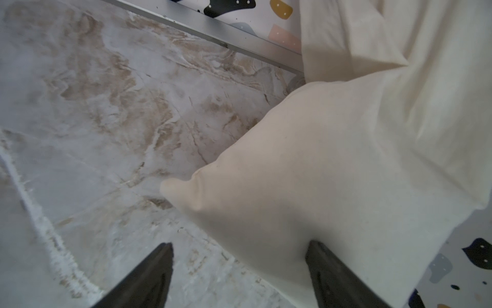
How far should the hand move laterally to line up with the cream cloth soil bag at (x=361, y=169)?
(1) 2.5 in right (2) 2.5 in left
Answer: 1
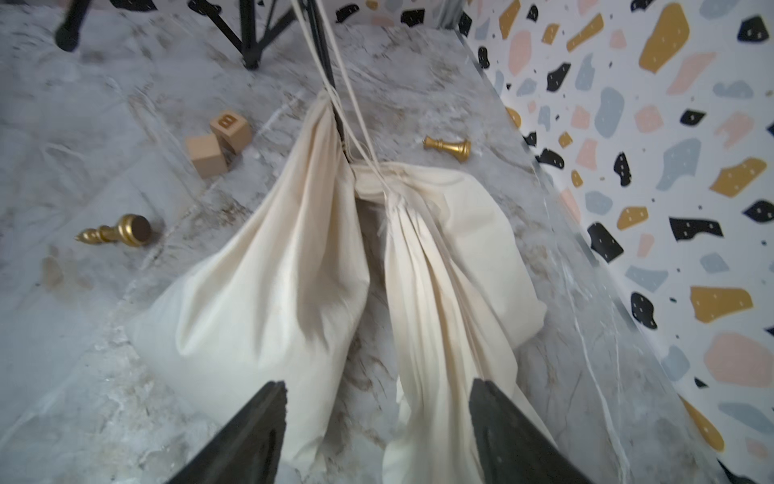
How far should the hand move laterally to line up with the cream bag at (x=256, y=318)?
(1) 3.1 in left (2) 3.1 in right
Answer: 1
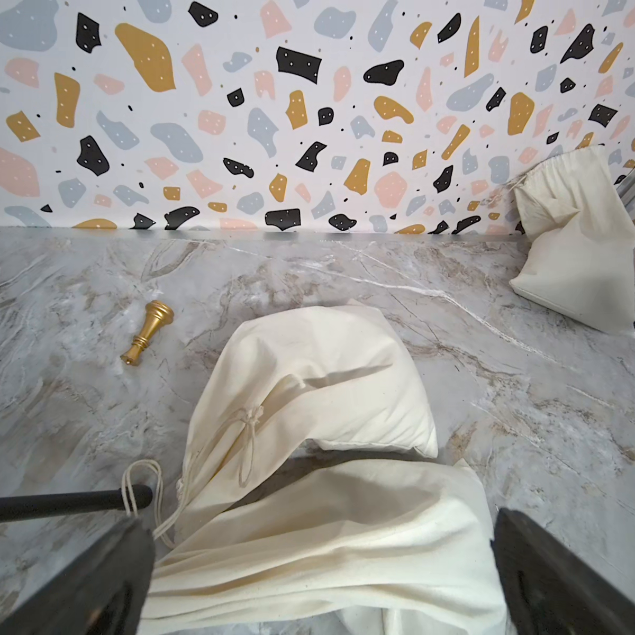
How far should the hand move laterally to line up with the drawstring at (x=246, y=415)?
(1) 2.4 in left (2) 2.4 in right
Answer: 1
